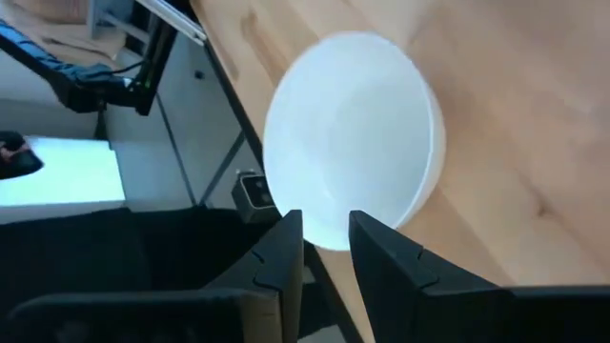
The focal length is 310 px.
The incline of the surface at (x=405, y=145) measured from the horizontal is 3°.
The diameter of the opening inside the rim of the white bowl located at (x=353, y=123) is 0.147 m.
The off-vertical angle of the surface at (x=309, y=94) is 23°.
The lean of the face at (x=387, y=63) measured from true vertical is 21°.
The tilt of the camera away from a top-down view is 46°.
